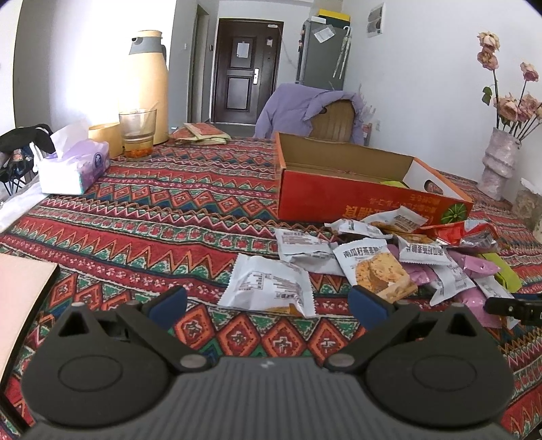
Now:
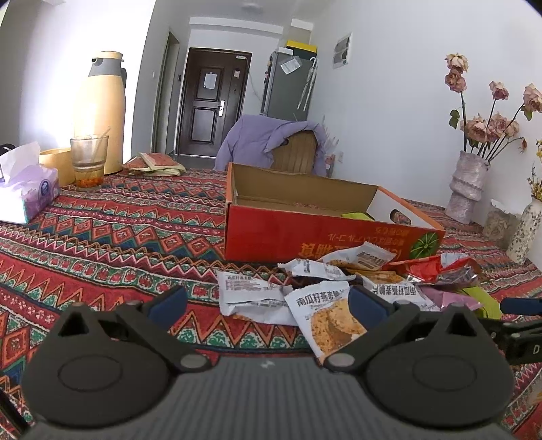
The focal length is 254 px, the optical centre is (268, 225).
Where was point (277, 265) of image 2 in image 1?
[324, 224]
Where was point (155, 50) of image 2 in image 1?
[185, 23]
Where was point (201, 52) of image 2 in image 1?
[232, 23]
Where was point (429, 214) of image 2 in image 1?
[461, 186]
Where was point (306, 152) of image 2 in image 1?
[344, 120]
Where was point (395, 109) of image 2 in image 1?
[431, 81]
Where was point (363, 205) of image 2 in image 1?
[400, 174]
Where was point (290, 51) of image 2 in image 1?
[323, 20]
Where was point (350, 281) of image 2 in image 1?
[387, 239]
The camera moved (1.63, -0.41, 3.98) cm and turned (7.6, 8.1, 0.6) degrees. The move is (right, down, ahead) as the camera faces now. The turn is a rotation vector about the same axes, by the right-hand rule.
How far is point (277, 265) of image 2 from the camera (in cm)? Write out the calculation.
Same point in image 1: (324, 224)
Lens distortion: small
With the camera's turn undone = (324, 224) rotated by (-7.6, -8.1, -0.6) degrees = (288, 257)
Parallax in x = 288 - 277 = 11 px
Pixels from centre = 288 - 268 = 20 px
Depth = (focal length * move right - pixels from centre * move ahead) / parallax = (254 * 1.63 - 20 * 3.98) / 11 = (414.02 - 79.6) / 11 = 334.42 / 11 = 30.4 cm
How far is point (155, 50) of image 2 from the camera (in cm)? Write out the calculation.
Same point in image 1: (185, 23)
Lens distortion: too large to triangulate
Depth by eye ≈ 228.6 cm
